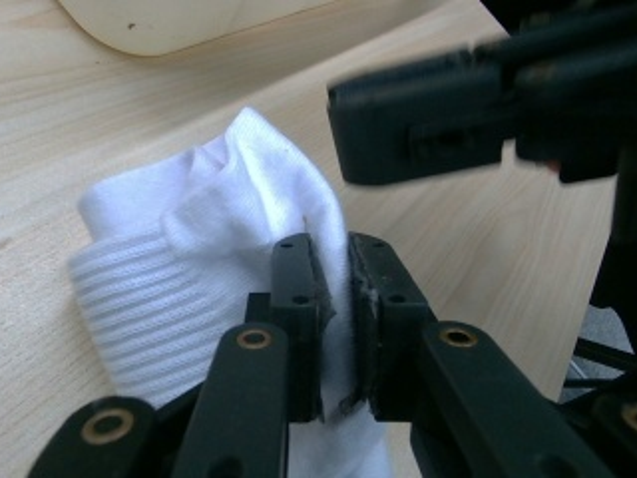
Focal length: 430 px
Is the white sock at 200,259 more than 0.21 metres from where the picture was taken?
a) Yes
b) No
b
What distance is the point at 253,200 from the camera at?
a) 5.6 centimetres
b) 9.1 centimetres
b
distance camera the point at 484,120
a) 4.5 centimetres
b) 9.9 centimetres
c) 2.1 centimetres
b
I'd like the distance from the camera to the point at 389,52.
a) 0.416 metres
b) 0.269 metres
b
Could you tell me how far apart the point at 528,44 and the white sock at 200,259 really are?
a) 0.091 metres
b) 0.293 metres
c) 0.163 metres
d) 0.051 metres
a
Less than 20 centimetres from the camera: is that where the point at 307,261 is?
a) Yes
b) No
a
